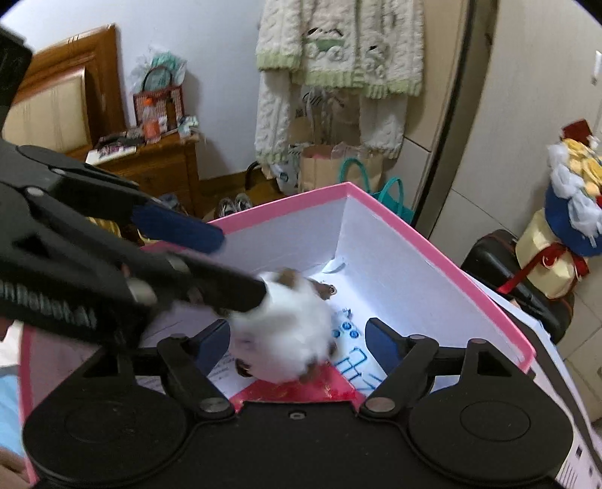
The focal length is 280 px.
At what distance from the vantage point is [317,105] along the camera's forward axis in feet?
4.20

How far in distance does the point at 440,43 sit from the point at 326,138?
0.79 meters

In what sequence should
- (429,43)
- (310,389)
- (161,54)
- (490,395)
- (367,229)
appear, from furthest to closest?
1. (161,54)
2. (429,43)
3. (367,229)
4. (310,389)
5. (490,395)

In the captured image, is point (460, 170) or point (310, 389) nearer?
point (310, 389)

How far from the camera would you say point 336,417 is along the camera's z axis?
5.4 centimetres

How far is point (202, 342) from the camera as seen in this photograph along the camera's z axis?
103 mm

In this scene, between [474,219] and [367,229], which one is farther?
[474,219]

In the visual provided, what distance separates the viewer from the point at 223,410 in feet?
0.18

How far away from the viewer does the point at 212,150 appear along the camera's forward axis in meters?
1.39

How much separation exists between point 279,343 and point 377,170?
1034 mm

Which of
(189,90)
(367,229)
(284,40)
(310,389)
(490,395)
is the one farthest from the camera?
(189,90)

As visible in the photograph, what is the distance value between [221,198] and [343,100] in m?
0.84

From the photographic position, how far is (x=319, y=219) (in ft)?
0.82

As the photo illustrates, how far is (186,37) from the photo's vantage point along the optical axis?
89.6 cm

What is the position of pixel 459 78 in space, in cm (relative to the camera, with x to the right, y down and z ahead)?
(36.6, -41.3, 45.3)

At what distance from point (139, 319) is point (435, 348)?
0.10m

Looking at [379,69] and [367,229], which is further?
[379,69]

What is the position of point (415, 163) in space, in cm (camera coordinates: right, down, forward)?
(48.6, -40.2, 103.0)

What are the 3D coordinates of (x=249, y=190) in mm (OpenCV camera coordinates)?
(-283, -421, 1606)

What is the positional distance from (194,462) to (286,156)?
101.8cm

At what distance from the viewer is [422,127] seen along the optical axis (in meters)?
0.92

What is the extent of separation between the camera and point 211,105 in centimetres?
120.9

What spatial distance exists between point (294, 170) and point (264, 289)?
1.14 m
